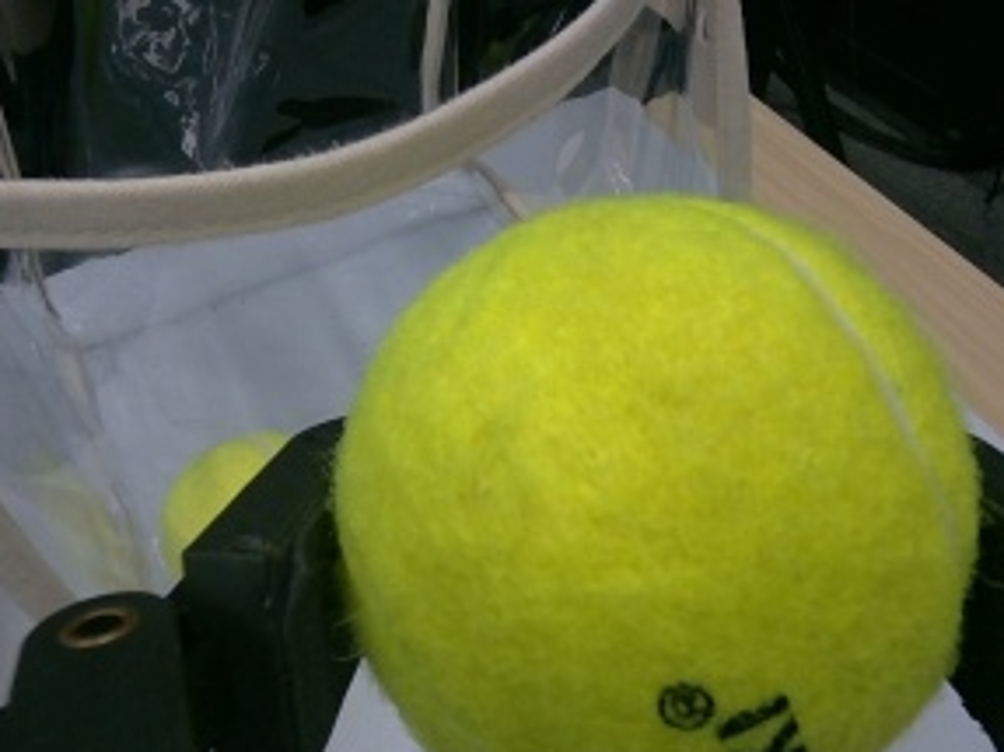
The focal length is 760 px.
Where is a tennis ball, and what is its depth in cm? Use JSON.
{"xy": [655, 473], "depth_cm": 6.1}
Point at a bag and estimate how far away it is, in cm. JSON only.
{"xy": [117, 295], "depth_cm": 38.9}
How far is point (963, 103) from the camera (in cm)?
143.3
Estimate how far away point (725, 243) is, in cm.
6.8
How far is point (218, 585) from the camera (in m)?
0.068
